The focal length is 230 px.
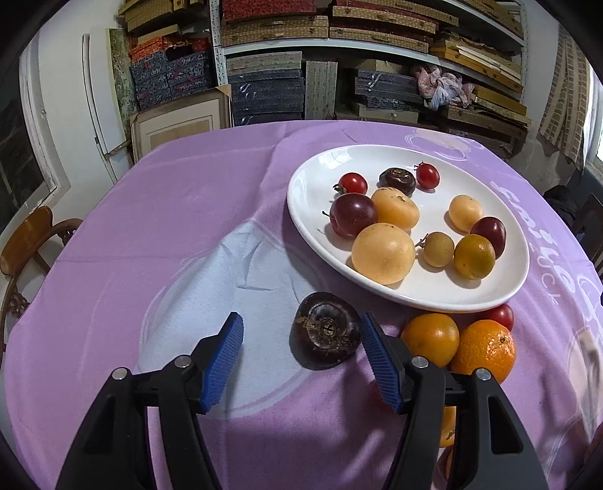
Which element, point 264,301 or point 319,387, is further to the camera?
point 264,301

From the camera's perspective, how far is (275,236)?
20.7cm

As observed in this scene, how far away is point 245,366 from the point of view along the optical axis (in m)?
0.136

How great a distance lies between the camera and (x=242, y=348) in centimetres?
14.4

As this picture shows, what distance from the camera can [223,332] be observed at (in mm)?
98

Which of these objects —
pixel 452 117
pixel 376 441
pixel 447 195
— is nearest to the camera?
pixel 376 441

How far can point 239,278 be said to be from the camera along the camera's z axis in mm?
175

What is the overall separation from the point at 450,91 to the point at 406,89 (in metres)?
0.254

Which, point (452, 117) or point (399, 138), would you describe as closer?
point (399, 138)

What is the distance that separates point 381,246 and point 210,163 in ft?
1.082

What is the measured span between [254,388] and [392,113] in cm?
135.1

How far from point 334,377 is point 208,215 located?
21.2 cm

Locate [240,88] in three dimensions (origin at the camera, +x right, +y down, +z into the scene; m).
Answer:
(-0.332, -0.901, 0.962)

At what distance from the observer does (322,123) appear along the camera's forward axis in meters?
0.485

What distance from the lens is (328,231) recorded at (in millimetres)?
201

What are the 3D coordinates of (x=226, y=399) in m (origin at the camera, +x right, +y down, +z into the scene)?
(-0.048, 0.089, 0.120)

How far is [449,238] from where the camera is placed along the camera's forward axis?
0.535 feet

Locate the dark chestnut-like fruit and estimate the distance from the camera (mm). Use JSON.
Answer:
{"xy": [325, 332], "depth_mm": 132}
